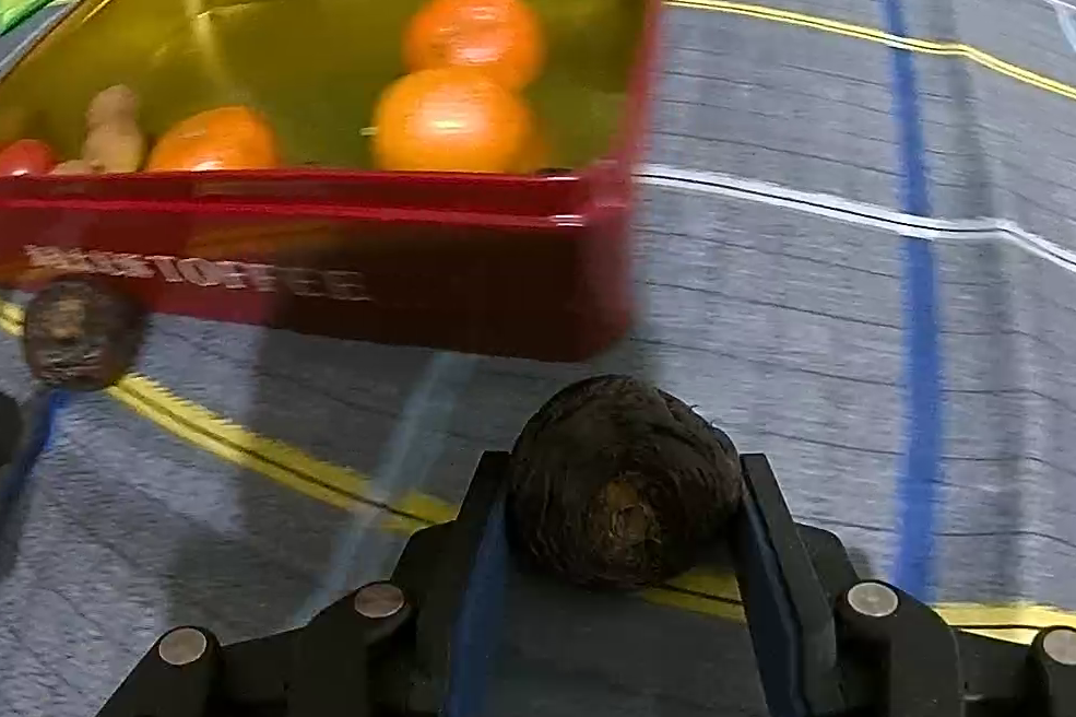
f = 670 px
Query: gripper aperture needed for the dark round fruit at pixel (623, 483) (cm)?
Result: I'd put it at 3.5 cm.
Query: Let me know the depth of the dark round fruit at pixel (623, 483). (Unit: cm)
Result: Approximately 10.1 cm.
